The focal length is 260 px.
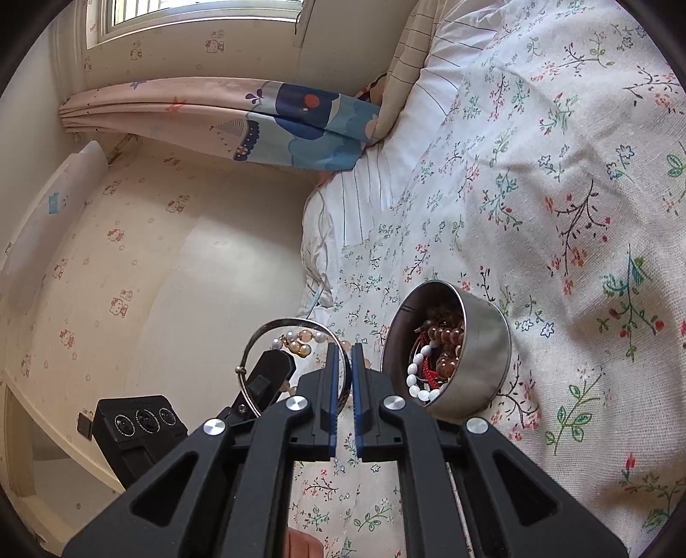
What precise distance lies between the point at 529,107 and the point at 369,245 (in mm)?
491

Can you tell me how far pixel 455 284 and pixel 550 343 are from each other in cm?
12.3

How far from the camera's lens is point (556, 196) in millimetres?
100

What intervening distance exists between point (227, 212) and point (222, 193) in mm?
127

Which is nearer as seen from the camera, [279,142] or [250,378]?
[250,378]

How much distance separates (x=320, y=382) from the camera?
9.7 centimetres

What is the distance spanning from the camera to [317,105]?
729 mm

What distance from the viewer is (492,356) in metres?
0.142

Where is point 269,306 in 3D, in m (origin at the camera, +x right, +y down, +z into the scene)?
(-0.273, 0.068, 0.938)

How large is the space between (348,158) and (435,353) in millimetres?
782

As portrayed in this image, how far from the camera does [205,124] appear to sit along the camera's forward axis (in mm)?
816

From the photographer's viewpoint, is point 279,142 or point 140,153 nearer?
point 279,142

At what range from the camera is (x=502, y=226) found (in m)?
0.156

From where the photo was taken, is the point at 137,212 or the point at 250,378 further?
the point at 137,212

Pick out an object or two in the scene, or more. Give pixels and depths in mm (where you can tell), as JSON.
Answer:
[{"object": "white bead strand", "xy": [418, 373]}, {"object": "round stainless-steel bowl", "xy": [485, 347], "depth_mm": 140}, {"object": "thin silver metal bangle", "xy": [252, 356]}]

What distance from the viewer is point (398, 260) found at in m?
0.377

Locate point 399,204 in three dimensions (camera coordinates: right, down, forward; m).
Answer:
(0.111, -0.171, 0.511)

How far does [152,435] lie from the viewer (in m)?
0.133
